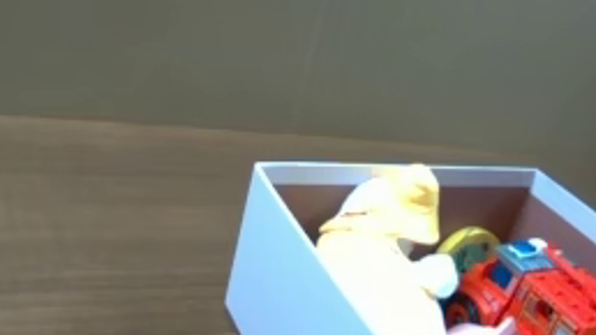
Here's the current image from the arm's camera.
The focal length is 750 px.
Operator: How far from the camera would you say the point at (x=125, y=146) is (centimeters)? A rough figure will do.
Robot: 58 centimeters
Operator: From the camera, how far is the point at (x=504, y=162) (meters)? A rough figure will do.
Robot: 0.74 meters
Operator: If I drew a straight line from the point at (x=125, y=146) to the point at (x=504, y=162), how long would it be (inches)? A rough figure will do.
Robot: 14 inches
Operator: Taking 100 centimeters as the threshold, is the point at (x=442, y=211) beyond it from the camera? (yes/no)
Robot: no
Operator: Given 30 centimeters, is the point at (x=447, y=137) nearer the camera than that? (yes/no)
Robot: no
